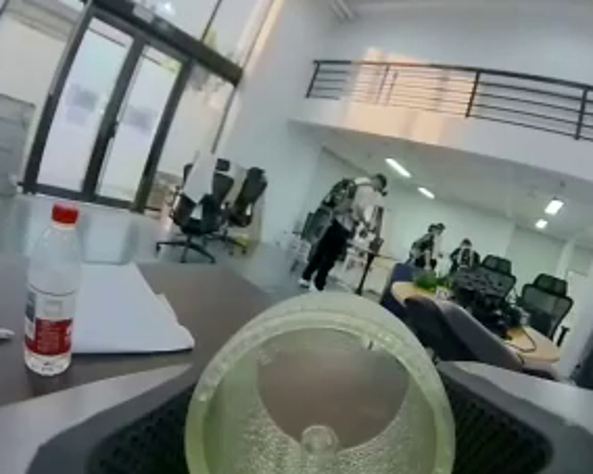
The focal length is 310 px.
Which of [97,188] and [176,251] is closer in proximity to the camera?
[176,251]

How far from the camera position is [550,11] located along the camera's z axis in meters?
2.931

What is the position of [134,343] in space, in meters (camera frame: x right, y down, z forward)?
(-0.267, 0.178, 0.489)

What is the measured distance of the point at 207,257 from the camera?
3484mm

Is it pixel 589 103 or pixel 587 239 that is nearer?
pixel 589 103

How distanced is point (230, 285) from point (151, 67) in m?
4.097

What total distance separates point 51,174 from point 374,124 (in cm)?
448.2

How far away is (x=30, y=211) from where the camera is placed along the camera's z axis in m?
2.806

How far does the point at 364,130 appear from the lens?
4641 mm

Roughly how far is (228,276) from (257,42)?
15.794 feet

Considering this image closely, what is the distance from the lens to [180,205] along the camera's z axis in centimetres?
306.0

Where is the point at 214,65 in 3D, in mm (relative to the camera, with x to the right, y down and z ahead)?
(-1265, -2532, 4278)

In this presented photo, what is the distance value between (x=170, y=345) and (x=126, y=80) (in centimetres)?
425.8

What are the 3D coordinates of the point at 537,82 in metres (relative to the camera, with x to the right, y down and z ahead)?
(3.062, -1.947, 3.098)

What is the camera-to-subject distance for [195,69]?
4141 mm

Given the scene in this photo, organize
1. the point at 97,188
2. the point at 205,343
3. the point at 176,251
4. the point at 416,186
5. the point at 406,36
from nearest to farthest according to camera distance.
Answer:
1. the point at 205,343
2. the point at 176,251
3. the point at 97,188
4. the point at 406,36
5. the point at 416,186

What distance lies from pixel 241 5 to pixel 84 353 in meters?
5.358

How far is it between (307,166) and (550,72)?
4343 mm

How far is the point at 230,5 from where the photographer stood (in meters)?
4.075

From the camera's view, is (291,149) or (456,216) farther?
(291,149)

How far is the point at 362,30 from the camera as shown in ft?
15.865

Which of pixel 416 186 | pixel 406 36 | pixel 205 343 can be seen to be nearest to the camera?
pixel 205 343

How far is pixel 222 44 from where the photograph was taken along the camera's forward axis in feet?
13.979
